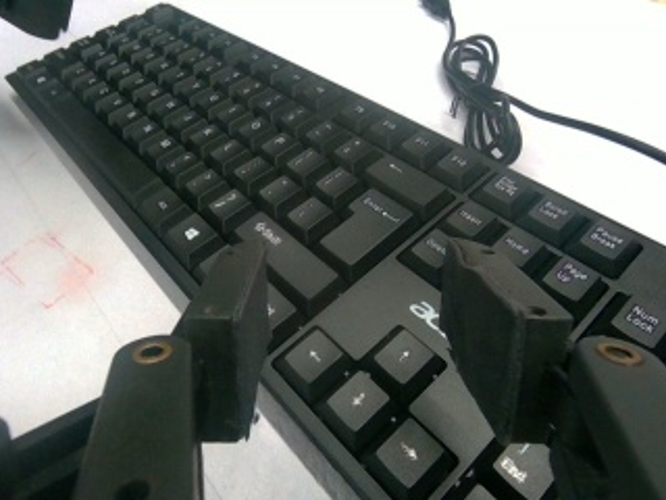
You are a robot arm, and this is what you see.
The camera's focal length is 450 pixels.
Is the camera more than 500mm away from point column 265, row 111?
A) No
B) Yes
A) No
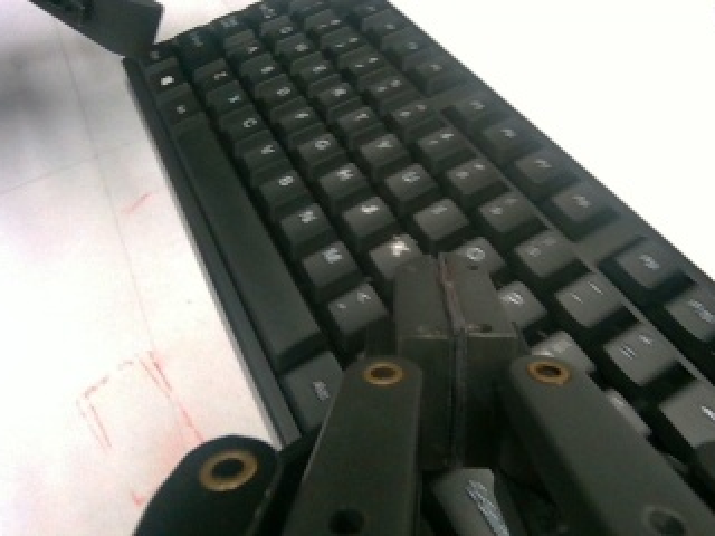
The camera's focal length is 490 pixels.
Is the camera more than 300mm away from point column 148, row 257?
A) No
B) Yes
A) No
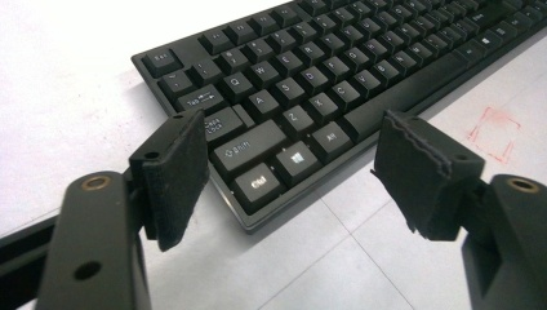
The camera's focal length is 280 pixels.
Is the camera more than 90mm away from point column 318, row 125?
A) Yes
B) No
A) Yes
